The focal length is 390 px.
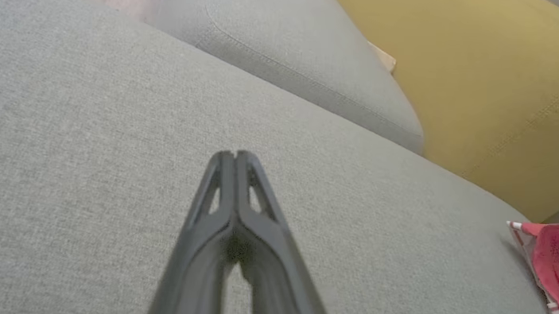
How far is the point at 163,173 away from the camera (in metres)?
0.24

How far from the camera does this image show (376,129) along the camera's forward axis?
2.558ft

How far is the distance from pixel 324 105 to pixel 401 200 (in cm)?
33.6

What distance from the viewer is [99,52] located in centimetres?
29.7

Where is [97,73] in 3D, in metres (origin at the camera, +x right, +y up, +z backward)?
(-0.136, 0.062, -0.274)

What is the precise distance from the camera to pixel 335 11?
1.14 metres

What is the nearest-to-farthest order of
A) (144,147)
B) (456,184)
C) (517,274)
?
(144,147) < (517,274) < (456,184)

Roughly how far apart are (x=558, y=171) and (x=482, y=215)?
0.41 m

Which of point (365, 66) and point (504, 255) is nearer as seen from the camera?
point (504, 255)

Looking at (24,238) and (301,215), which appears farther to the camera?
(301,215)

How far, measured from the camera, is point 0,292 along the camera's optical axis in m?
0.15

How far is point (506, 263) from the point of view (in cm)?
46.3

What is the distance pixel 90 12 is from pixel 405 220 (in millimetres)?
363

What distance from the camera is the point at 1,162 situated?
0.600 ft

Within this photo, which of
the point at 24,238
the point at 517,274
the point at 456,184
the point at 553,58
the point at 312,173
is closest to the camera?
the point at 24,238

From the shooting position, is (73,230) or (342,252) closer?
(73,230)

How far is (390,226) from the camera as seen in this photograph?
1.191ft

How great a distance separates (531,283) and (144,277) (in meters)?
0.45

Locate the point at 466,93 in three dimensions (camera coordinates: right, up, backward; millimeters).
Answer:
(400, 139, -878)

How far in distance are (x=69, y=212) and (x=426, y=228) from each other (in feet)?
1.08

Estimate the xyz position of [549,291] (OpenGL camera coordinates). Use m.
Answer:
(0.283, -0.141, -0.447)

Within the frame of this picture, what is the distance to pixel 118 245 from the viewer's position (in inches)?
7.64

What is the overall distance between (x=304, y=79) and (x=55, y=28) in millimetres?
456
